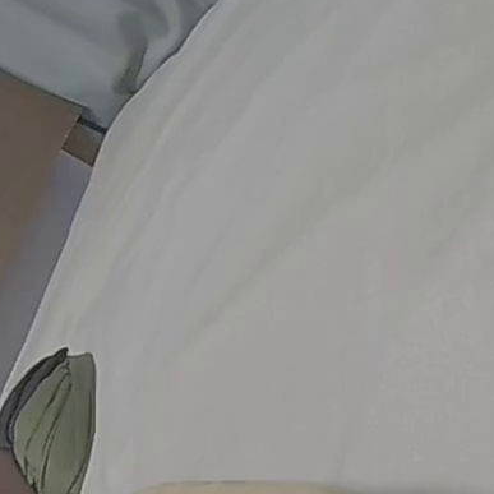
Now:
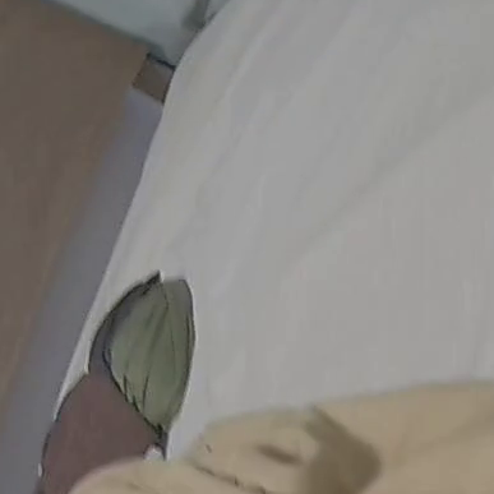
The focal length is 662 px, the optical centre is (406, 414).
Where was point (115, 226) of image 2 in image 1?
[35, 297]
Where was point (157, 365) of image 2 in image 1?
[57, 445]
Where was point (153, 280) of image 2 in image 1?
[61, 355]
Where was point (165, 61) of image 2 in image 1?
[96, 126]
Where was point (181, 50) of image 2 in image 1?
[111, 116]
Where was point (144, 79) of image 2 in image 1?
[75, 143]
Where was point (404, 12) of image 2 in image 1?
[305, 89]
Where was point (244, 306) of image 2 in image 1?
[140, 389]
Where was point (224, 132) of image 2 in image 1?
[139, 204]
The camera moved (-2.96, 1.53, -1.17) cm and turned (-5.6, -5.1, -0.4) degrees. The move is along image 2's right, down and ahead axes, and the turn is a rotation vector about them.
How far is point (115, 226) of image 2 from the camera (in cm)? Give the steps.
Match in image 1: (35, 297)
Lens distortion: too large to triangulate
Estimated depth ≈ 119.7 cm
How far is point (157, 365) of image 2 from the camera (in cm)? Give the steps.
Match in image 1: (57, 445)
Lens distortion: too large to triangulate
Estimated depth ≈ 55.6 cm
